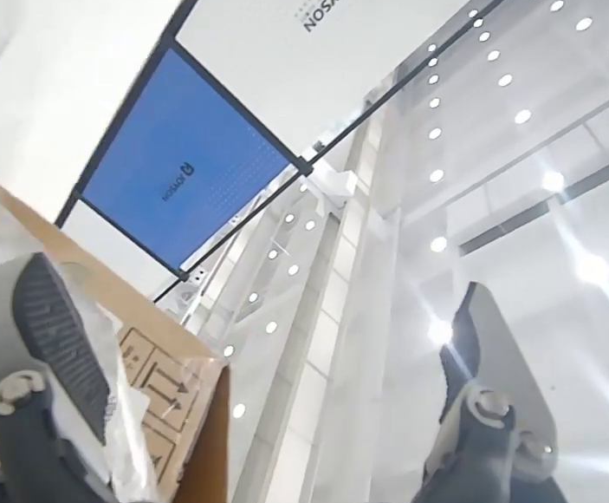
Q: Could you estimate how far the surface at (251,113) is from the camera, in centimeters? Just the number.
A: 239.8
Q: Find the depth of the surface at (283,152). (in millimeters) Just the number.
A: 2499
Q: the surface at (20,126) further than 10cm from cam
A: Yep.
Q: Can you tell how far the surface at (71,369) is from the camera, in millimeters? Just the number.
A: 92
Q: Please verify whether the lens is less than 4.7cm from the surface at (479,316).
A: Nope.
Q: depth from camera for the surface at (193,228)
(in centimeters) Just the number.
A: 303.0
